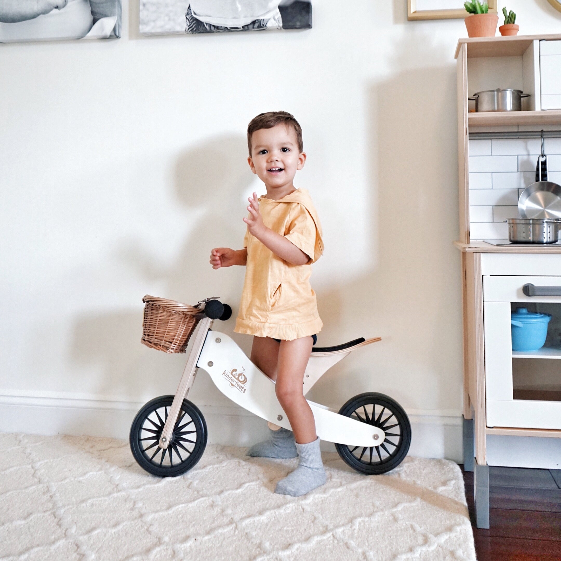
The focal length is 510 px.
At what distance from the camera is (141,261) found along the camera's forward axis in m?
2.04

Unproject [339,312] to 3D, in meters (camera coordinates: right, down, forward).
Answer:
(0.22, 0.12, 1.93)

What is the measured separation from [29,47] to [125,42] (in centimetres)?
41

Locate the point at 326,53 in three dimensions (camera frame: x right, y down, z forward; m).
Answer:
(0.17, -0.83, 1.89)

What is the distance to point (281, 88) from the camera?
6.30 ft

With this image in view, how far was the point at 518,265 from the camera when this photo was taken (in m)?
1.47

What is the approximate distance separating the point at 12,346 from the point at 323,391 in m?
1.30

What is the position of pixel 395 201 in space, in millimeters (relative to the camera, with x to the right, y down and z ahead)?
(423, -289, 1883)

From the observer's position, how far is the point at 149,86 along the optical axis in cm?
200

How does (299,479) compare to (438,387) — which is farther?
(438,387)

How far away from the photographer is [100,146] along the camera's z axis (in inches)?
80.3

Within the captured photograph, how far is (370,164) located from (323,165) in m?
0.17

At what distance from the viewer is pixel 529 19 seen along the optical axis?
5.83 ft

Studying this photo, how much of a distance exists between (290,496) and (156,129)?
1.42 meters

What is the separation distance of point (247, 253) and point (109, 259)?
632 millimetres

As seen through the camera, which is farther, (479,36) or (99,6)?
(99,6)

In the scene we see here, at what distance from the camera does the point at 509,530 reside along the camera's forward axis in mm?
1432

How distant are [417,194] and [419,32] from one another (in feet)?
1.87

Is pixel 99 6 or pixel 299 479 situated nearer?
pixel 299 479

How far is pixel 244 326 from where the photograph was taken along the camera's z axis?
1667 millimetres

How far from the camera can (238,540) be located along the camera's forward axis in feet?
4.45
